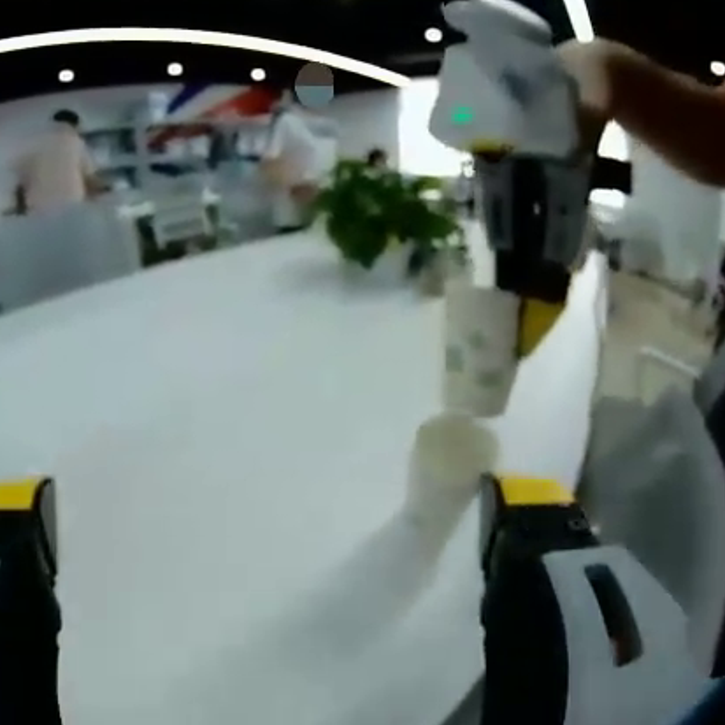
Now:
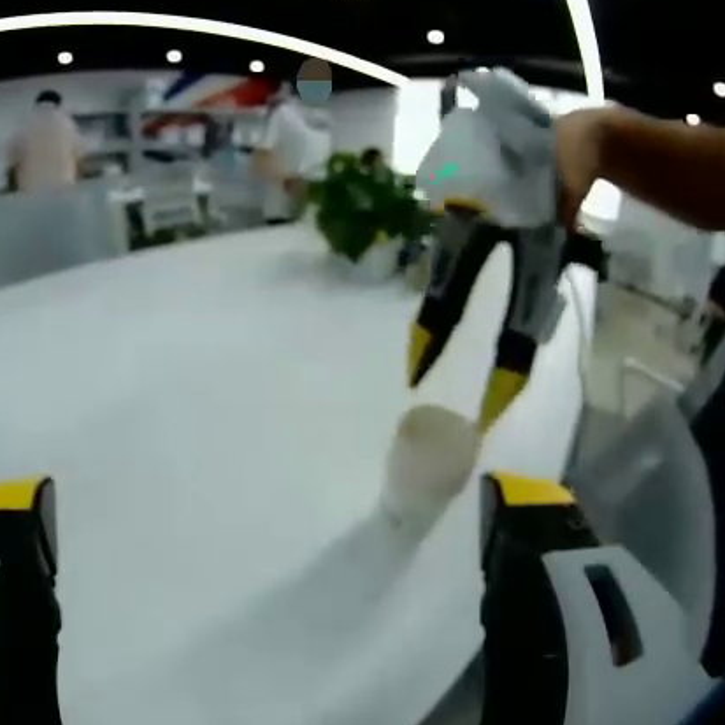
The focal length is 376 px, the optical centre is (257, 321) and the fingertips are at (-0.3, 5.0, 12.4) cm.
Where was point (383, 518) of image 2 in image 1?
[405, 527]
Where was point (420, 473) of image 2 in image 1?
[441, 479]
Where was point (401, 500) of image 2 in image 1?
[422, 508]
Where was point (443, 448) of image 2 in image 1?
[462, 454]
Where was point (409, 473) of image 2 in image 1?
[430, 480]
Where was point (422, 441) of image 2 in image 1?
[441, 448]
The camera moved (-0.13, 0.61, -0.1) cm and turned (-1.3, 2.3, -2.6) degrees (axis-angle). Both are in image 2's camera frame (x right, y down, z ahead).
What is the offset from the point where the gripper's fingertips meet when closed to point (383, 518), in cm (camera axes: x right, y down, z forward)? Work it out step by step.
Same point in image 1: (405, 527)
Lens distortion: too large to triangulate
Estimated depth ≈ 30.4 cm
Right of the camera ≈ 11.9 cm
Down from the camera ≈ 18.6 cm
From the fingertips = (right, down, depth) − fingertips = (11.9, 18.6, 30.4) − (-0.3, 5.0, 12.4) = (12.2, 13.6, 18.0) cm
Is that point where the fingertips would close? no
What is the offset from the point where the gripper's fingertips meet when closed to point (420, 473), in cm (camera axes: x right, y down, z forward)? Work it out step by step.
Same point in image 1: (441, 479)
Lens distortion: too large to triangulate
Estimated depth ≈ 23.6 cm
Right of the camera ≈ 11.7 cm
Down from the camera ≈ 10.9 cm
From the fingertips = (right, down, depth) − fingertips = (11.7, 10.9, 23.6) − (-0.3, 5.0, 12.4) = (12.0, 5.9, 11.2) cm
Is that point where the fingertips would close? no
